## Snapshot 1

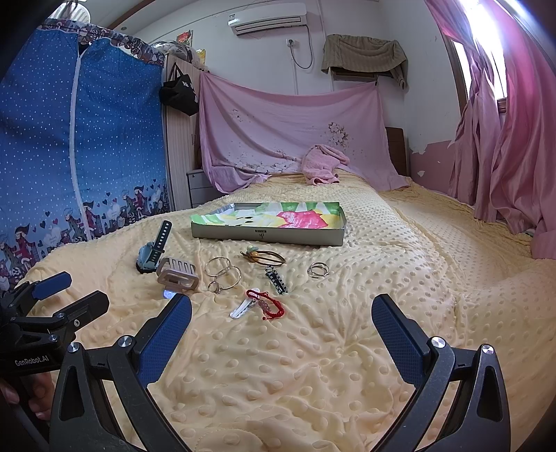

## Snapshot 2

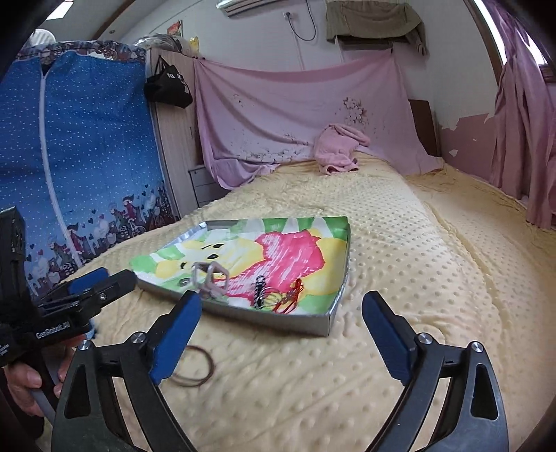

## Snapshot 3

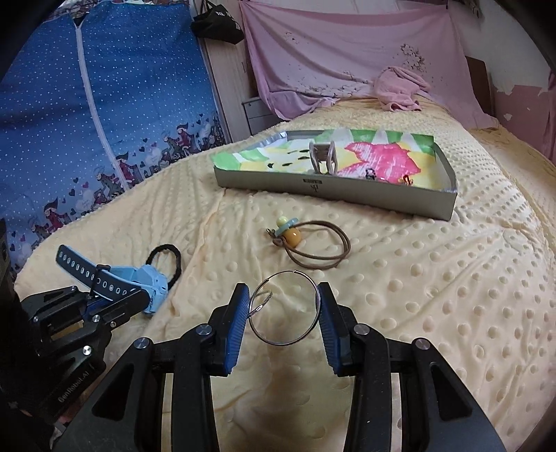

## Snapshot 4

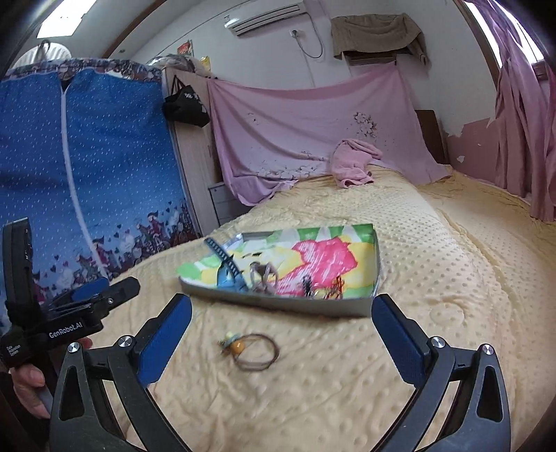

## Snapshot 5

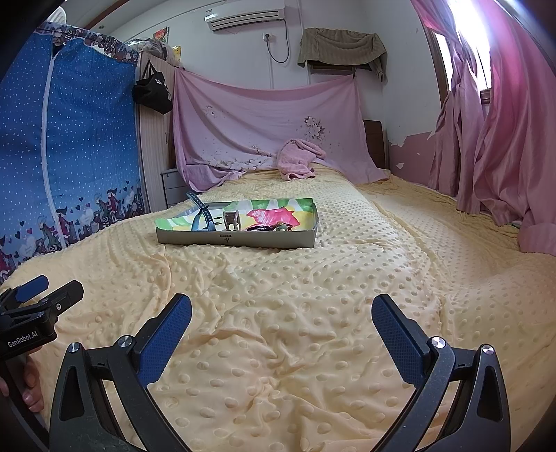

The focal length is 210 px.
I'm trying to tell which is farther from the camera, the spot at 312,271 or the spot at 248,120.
The more distant is the spot at 248,120.

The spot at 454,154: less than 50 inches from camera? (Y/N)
Y

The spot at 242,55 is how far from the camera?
It's about 59.5 inches away.

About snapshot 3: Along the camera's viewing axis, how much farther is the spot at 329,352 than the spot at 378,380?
1.1 inches.

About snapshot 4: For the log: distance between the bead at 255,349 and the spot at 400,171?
Close to 52.6 inches.

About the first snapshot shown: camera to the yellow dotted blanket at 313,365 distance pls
It's about 6.8 inches away.

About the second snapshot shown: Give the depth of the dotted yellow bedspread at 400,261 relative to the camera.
It's about 11.5 inches away.

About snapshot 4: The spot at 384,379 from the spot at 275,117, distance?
Looks like 71.4 inches.

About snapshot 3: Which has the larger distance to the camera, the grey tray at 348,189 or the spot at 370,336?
The grey tray at 348,189, I'd say.

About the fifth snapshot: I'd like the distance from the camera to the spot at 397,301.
About 8.9 inches.

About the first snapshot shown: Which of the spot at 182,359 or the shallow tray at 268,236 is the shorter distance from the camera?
Closer: the spot at 182,359

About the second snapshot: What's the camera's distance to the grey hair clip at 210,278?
10.3 inches or so.

